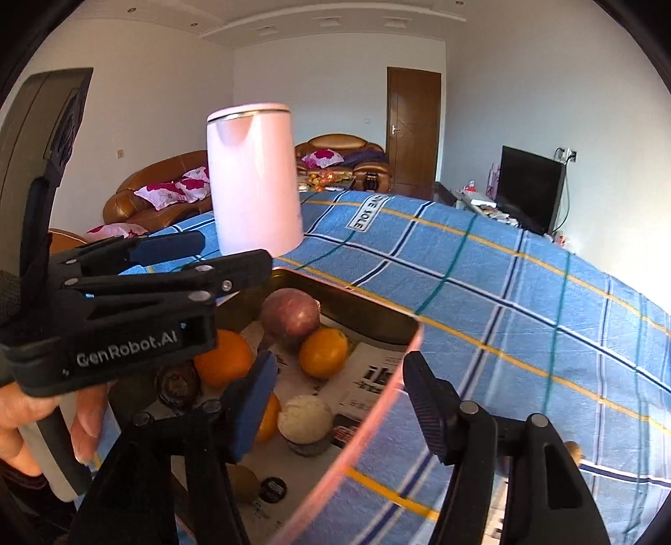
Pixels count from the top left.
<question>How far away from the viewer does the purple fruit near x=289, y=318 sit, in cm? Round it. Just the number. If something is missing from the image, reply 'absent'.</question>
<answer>19</answer>
